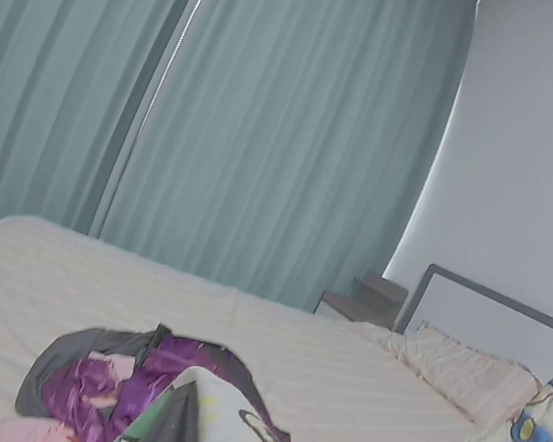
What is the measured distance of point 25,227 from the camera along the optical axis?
919 mm

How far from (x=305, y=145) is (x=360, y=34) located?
701 millimetres

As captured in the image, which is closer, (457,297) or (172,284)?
(172,284)

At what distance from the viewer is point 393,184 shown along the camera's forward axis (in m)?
2.08

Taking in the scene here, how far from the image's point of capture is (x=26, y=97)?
1.12 metres

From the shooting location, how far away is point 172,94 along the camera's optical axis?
138.0cm

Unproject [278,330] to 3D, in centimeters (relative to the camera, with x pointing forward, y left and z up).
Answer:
(117.9, -1.3, -38.2)

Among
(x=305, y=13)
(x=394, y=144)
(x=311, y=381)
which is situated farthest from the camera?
(x=394, y=144)

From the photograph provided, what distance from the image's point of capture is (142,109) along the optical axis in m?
1.32

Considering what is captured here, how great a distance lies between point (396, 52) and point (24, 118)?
1.97 meters

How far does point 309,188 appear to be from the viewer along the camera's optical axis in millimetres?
1801

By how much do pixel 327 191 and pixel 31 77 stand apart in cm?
153.5

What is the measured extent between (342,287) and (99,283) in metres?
1.57

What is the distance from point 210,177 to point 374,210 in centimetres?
103.4

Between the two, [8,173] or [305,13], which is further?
[305,13]

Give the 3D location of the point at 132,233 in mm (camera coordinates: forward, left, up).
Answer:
(1440, 640, -57)

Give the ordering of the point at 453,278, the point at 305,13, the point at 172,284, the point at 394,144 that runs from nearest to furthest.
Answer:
the point at 172,284
the point at 305,13
the point at 453,278
the point at 394,144

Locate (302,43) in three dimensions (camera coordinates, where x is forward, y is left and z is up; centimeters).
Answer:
(159.3, -15.5, 87.5)

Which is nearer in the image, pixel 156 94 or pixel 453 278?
pixel 156 94

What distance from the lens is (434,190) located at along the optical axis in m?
2.10

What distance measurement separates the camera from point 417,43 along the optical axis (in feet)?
6.26

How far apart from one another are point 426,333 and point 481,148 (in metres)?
1.09

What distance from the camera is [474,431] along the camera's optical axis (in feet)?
3.23
